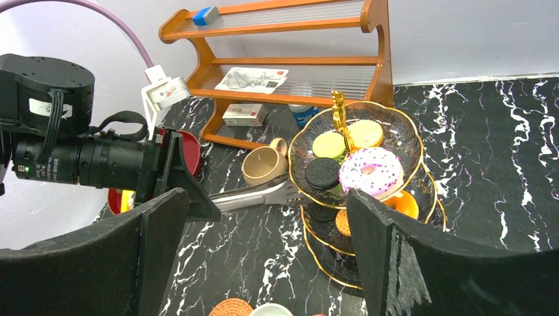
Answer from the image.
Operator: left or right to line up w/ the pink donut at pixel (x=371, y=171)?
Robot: right
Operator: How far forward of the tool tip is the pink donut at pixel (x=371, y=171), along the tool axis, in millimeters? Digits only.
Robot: 104
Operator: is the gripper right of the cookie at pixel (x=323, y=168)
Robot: No
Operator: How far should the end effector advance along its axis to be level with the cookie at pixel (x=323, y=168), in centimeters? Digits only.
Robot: 13.7
